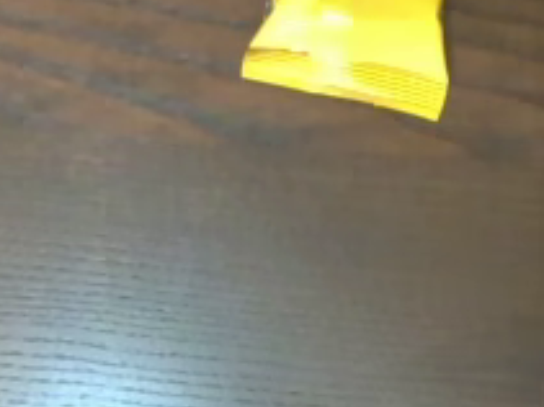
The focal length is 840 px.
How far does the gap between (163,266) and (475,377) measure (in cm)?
11.8

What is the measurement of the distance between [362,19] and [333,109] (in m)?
0.038

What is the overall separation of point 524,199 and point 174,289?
127 mm

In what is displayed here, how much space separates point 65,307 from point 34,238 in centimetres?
2.6

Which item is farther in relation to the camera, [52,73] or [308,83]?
[52,73]

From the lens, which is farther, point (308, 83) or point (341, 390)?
point (341, 390)

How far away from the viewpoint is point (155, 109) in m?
0.291

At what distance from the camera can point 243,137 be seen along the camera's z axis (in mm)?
291

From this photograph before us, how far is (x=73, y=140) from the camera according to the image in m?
0.293

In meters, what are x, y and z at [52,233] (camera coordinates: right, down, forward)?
(-0.074, 0.011, 0.296)

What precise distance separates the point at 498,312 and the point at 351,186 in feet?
0.228

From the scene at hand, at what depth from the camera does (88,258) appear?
29.6cm

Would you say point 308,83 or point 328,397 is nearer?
point 308,83

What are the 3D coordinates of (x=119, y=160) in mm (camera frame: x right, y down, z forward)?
(-50, -14, 293)

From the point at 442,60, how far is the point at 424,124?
0.093 feet

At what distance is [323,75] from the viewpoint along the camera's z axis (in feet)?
0.881

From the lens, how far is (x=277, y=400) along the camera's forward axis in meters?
0.297

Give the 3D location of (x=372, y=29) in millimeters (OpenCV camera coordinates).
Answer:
(32, -53, 262)

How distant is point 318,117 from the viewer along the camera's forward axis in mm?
290

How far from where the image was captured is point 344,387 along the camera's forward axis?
0.296 meters

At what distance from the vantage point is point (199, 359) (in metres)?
0.297
